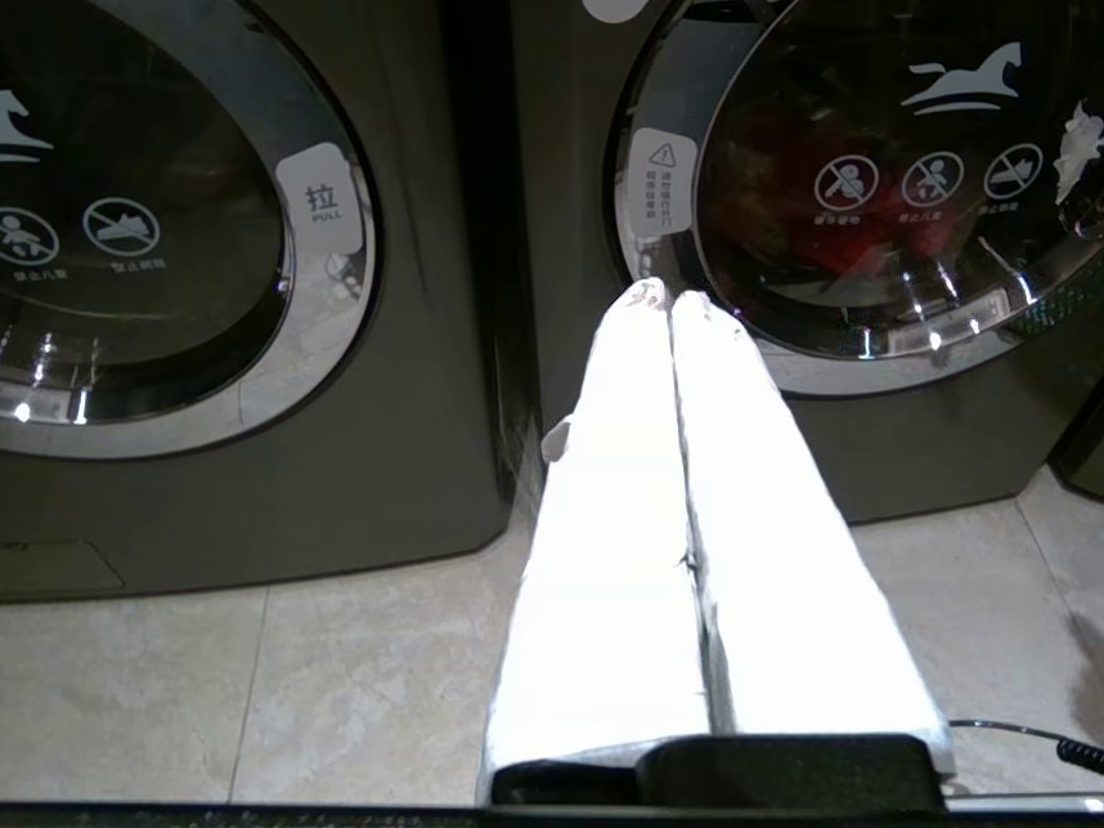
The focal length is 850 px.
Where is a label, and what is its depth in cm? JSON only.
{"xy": [313, 173], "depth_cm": 64.8}
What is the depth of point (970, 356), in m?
0.88
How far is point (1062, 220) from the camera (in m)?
0.78
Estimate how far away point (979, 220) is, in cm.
76.8
